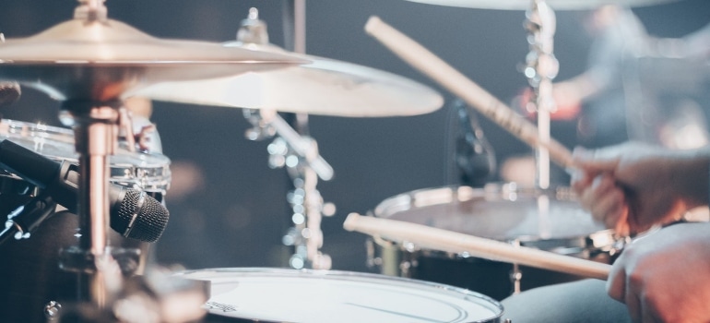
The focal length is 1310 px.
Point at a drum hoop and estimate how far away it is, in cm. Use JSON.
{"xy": [484, 195], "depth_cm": 199.2}
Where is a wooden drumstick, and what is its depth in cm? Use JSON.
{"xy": [472, 246], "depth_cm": 142.8}
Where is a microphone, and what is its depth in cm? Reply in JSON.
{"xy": [472, 149], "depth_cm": 196.5}
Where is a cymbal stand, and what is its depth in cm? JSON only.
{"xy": [303, 186], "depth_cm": 199.7}
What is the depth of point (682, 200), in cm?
165.6
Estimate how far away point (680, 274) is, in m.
1.28
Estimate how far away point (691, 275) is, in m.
1.28
